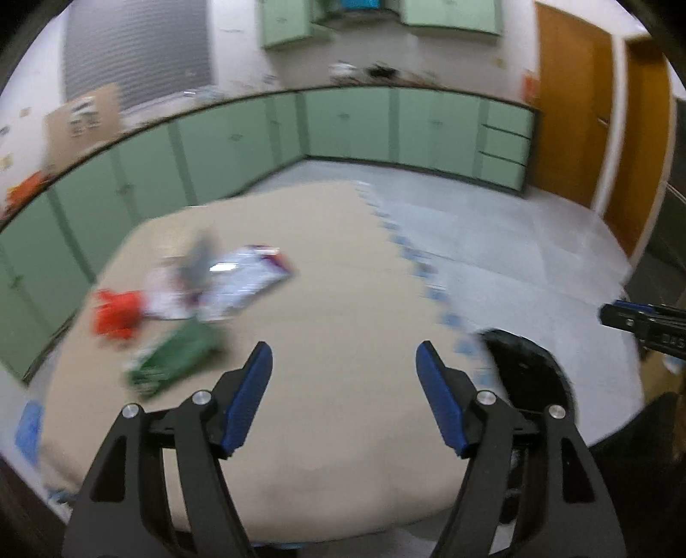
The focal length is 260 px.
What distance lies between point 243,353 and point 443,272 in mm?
1029

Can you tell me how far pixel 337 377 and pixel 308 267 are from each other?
154 mm

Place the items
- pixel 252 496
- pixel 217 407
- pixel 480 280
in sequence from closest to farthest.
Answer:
pixel 217 407
pixel 252 496
pixel 480 280

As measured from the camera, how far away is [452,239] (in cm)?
130.5

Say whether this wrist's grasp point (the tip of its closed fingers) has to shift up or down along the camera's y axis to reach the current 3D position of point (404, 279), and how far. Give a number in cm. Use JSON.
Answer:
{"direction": "up", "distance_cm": 3.7}

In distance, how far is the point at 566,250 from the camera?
121.6 centimetres

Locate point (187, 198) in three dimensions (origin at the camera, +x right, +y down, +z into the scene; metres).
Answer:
(-1.085, -0.570, 1.523)

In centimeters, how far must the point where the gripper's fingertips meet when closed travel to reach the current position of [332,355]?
10.3

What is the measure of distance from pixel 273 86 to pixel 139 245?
2.928 m

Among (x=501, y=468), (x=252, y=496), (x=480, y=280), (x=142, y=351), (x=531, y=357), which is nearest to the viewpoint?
(x=501, y=468)

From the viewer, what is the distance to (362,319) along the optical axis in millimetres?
258

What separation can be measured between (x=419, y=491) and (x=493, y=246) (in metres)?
1.382

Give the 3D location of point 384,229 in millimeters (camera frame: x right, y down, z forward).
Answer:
(58, -75, 375)

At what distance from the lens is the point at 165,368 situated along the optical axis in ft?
0.669

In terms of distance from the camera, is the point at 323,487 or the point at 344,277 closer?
the point at 323,487

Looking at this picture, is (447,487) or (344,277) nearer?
(447,487)

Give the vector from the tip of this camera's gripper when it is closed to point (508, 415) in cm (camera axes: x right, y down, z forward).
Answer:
(5.0, 0.6, -7.0)

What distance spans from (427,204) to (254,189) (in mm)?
1385

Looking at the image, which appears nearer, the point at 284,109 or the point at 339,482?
the point at 339,482

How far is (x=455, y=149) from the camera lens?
6.002 ft

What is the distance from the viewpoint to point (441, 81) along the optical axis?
185.9 centimetres

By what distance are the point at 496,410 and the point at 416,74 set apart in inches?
97.87

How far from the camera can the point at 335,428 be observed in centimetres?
17.7

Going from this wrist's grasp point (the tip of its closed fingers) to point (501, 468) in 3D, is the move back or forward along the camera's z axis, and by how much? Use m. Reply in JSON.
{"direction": "back", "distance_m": 0.087}

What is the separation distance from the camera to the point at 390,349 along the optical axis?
22.9 cm

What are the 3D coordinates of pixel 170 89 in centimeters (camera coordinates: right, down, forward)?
(-144.2, -159.4, 137.0)

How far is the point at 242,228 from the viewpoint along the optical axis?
1.359ft
